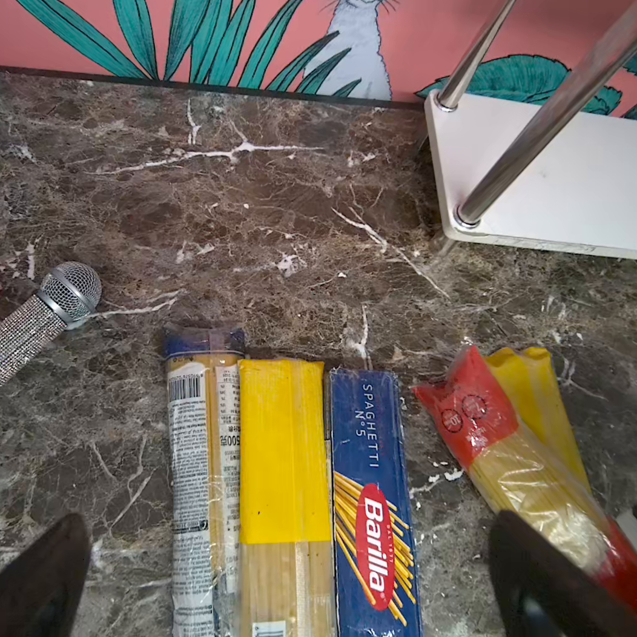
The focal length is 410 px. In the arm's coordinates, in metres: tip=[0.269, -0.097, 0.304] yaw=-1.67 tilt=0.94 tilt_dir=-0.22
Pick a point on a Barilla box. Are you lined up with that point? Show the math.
Barilla box: at (379, 624)
Going straight down, the gripper lands at: (230, 524)
Error right in the picture ~ 0.116 m
Error up in the picture ~ -0.065 m
Picture right, in the arm's axes = (cos(yaw), sin(yaw)) = (cos(-1.67), sin(-1.67)) = (-0.099, -0.995)
Picture up, in the arm's axes = (-sin(yaw), cos(yaw)) = (0.995, -0.099)
Move = error right * picture right + error up * picture up = 0.116 * (-0.099, -0.995) + (-0.065) * (0.995, -0.099) = (-0.076, -0.109) m
Goal = tip + move = (0.269, -0.097) + (-0.076, -0.109) = (0.193, -0.206) m
Distance to move = sqrt((-0.076)**2 + (-0.109)**2) = 0.133 m
Lined up (within 0.02 m)? 0.133 >= 0.02, so no
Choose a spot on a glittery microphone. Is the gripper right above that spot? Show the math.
Glittery microphone: at (65, 301)
Going straight down, the gripper lands at: (230, 524)
Error right in the picture ~ -0.154 m
Error up in the picture ~ 0.167 m
Picture right, in the arm's axes = (cos(yaw), sin(yaw)) = (cos(-1.67), sin(-1.67)) = (-0.099, -0.995)
Picture up, in the arm's axes = (-sin(yaw), cos(yaw)) = (0.995, -0.099)
Move = error right * picture right + error up * picture up = -0.154 * (-0.099, -0.995) + 0.167 * (0.995, -0.099) = (0.181, 0.137) m
Goal = tip + move = (0.269, -0.097) + (0.181, 0.137) = (0.450, 0.040) m
Distance to move = sqrt(0.181**2 + 0.137**2) = 0.227 m
Lined up (within 0.02 m)? 0.227 >= 0.02, so no
